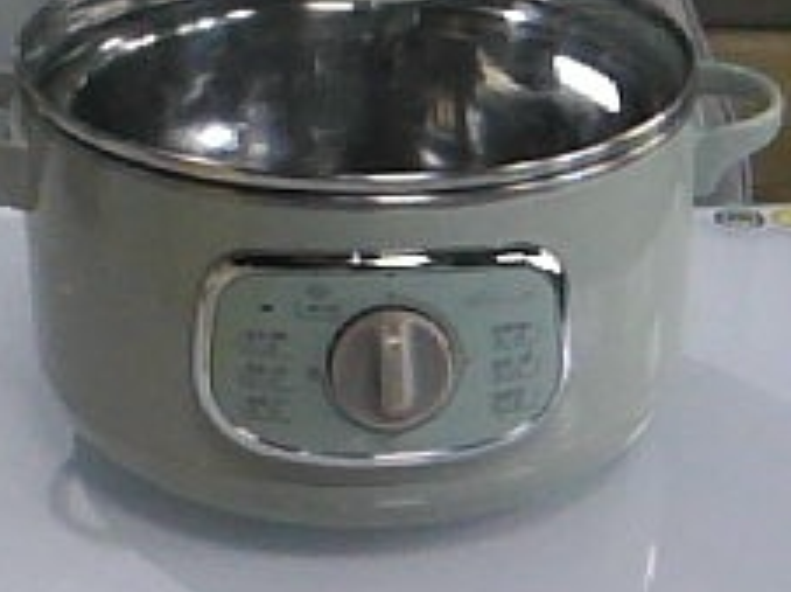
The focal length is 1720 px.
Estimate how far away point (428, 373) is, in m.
0.541
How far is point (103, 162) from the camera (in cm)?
53.8
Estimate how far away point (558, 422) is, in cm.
57.9
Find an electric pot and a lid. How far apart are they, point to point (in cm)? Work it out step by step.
Electric pot: at (355, 187), depth ≈ 51.7 cm
Lid: at (159, 85), depth ≈ 57.7 cm
Difference across the image ≈ 8.2 cm
Depth difference = 57.7 - 51.7 = 6.0 cm
Straight-line distance = √(difference across the image² + depth difference²) = √(8.2² + 6.0²) = 10.2 cm
